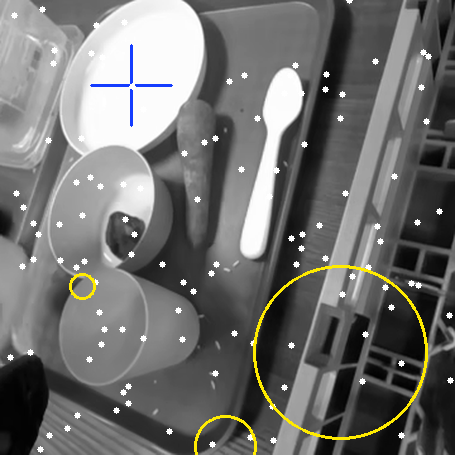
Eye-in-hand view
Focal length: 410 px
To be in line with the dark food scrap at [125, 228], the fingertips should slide 0.10m to the left.
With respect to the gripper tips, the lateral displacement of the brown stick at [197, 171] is 0.04m to the left.
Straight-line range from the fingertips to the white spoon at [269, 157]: 0.25m.
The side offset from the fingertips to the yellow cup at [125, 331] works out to 0.09m to the left.
